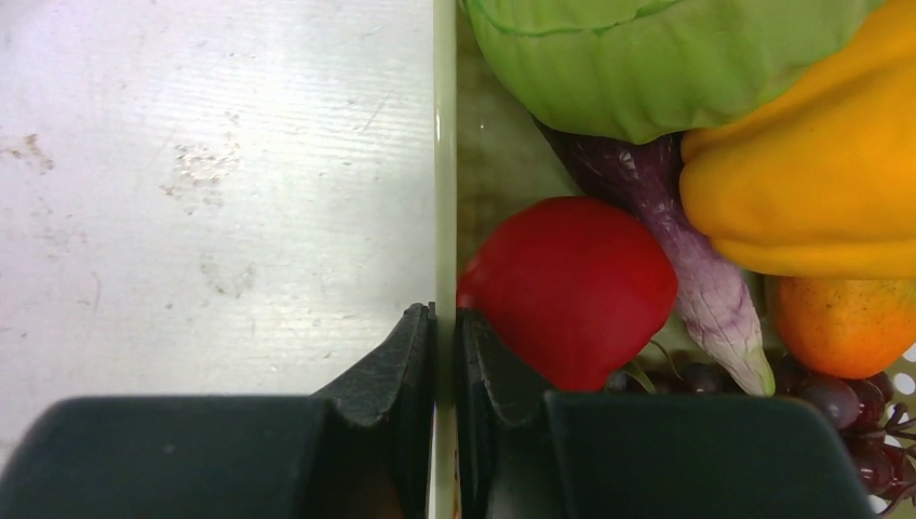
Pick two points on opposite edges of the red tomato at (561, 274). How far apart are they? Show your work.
True size ≈ 6.1 cm
Opposite edges: (502, 223), (643, 345)
Apparent size = √((643 − 502)² + (345 − 223)²) = 186 px
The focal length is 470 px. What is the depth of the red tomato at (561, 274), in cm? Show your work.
Distance from the camera = focal length × true size / apparent size = 470 × 6.1 / 186 = 15.4 cm
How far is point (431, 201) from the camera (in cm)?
20.7
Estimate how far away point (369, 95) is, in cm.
19.7
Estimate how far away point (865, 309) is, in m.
0.165
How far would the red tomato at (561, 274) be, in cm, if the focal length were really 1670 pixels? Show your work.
Distance from the camera = focal length × true size / apparent size = 1670 × 6.1 / 186 = 54.8 cm
